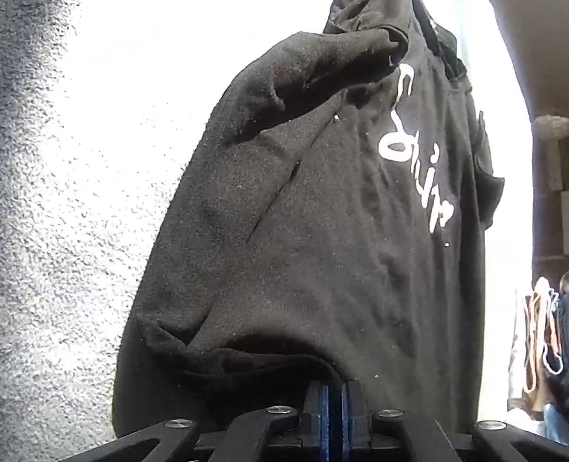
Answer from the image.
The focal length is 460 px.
The estimated distance from the surface at (13, 272) to the surface at (520, 287) is 81.3 cm.
The surface at (529, 146) and the surface at (562, 87) are 93.3 cm apart.
The direct distance between the surface at (181, 13) and the surface at (535, 14) works out to 177.0 cm.
For the surface at (562, 87) versus the surface at (181, 13), closer to the camera is the surface at (181, 13).
Seen from the camera, the surface at (529, 146) lies at a depth of 104.1 cm.
How much farther the surface at (535, 14) is than the surface at (433, 38) from the camera: 99.7 cm.
